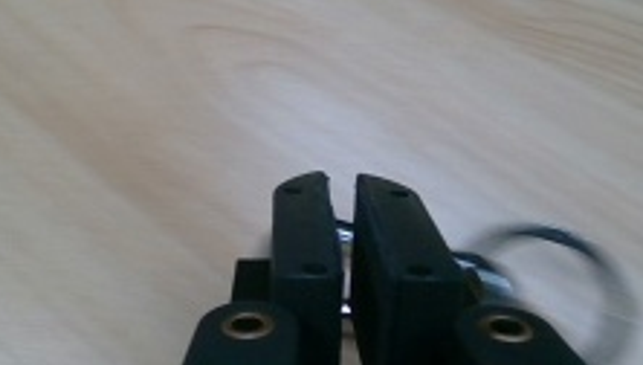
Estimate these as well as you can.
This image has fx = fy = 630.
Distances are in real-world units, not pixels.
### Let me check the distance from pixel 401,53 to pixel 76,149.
8.3 cm or so.

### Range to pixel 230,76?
15.9 cm from the camera.

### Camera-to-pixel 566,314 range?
The depth is 12.3 cm.

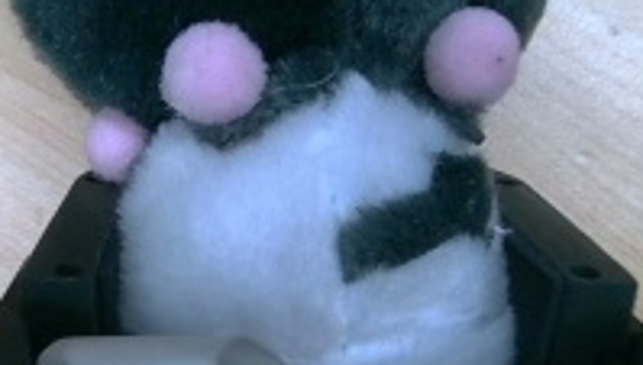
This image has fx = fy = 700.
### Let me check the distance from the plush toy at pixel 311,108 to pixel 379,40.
1.1 cm or so.

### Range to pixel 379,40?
7.8 cm from the camera.

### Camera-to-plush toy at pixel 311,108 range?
The depth is 7.7 cm.

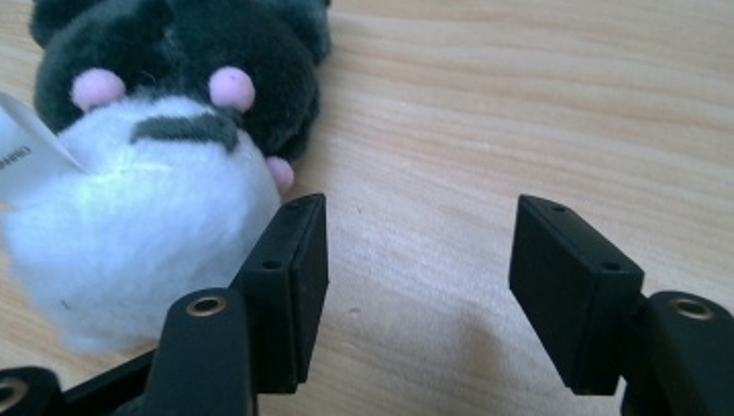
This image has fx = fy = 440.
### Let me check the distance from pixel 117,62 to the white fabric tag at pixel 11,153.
3.9 cm or so.

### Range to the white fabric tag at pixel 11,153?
7.3 cm from the camera.

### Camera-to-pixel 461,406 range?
The depth is 10.6 cm.

